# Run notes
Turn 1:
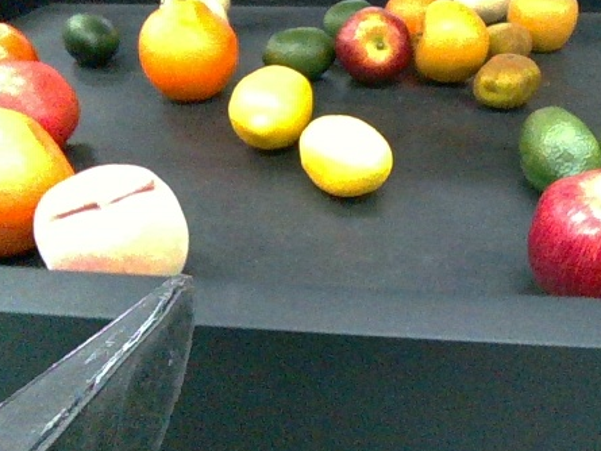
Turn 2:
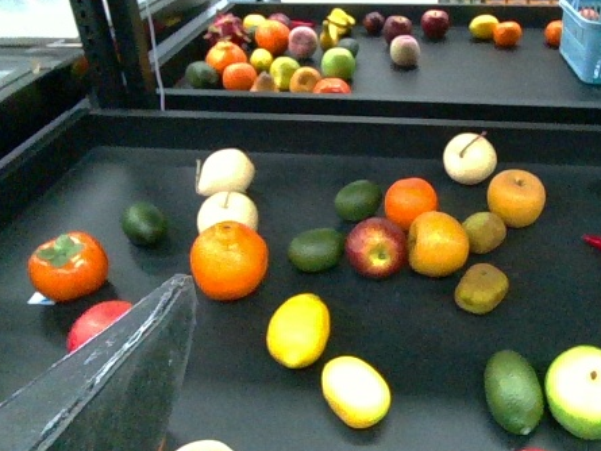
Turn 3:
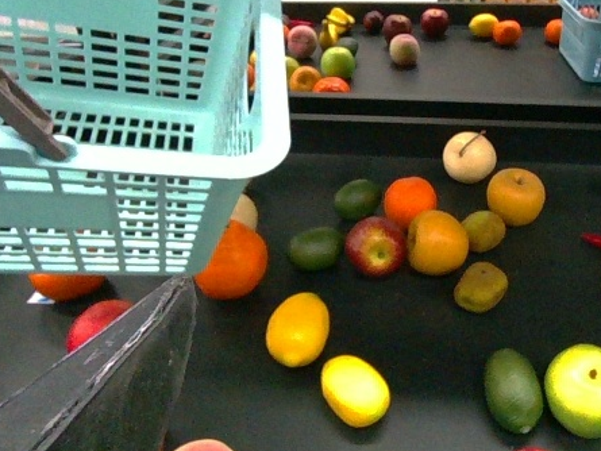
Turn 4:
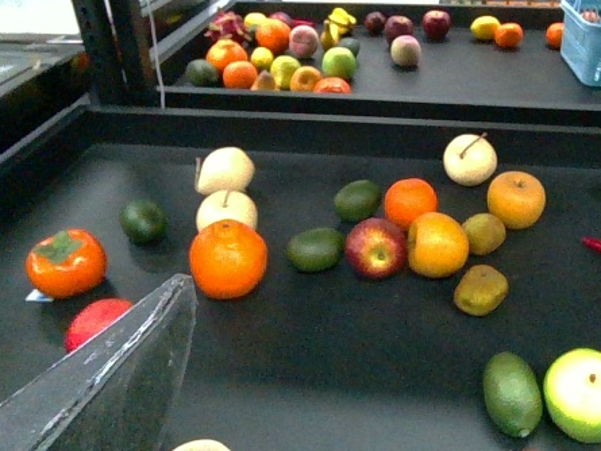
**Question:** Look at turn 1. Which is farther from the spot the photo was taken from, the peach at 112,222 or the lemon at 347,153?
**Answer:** lemon

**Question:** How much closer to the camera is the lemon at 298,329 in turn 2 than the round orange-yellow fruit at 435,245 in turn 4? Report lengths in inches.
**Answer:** 4.2

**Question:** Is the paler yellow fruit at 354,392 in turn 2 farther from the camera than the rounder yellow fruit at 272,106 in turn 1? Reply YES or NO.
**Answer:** YES

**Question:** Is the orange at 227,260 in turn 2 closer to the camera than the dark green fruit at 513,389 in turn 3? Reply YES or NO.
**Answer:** NO

